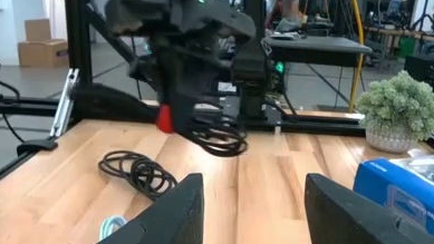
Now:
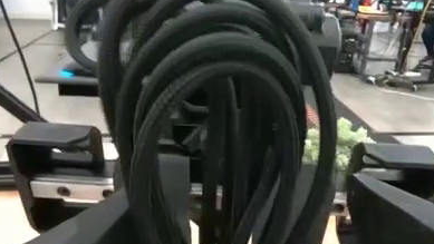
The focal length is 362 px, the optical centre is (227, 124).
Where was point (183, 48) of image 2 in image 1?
moved
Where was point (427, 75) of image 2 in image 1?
out of view
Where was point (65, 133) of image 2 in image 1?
moved
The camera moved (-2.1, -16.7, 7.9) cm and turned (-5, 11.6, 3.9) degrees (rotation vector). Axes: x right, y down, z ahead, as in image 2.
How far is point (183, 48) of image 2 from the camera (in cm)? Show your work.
Match in image 1: it moved, so can't triangulate
Depth by eye ≈ 7.1 cm
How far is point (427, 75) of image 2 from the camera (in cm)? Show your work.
Match in image 1: out of view, so can't triangulate
Depth by eye ≈ 500.1 cm
